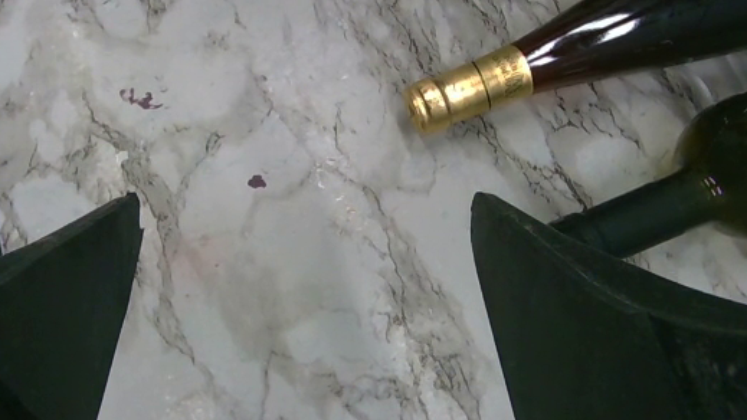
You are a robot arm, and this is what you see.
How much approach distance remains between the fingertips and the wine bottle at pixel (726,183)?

Approx. 67 millimeters.

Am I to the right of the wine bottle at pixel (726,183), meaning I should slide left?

No.

